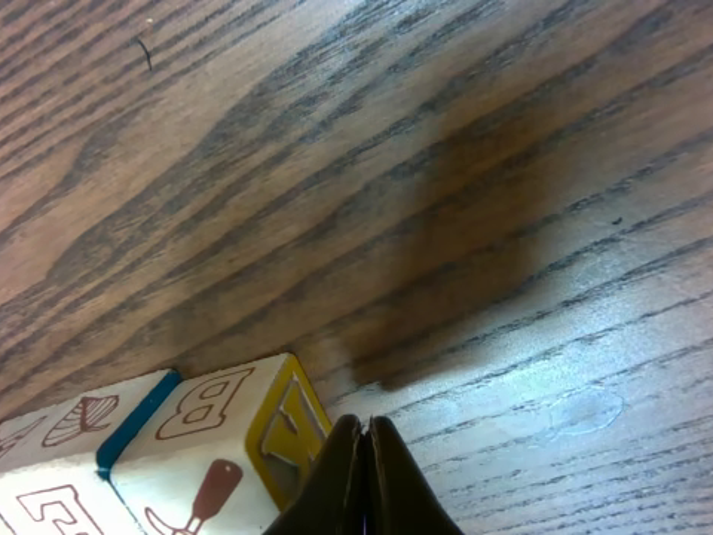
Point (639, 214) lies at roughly 84 mm from the camera.
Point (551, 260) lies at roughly 90 mm from the camera.
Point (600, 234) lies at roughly 86 mm from the camera.
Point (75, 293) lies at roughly 113 mm from the camera.
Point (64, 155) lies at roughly 99 mm from the camera.
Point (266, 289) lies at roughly 103 mm from the camera.
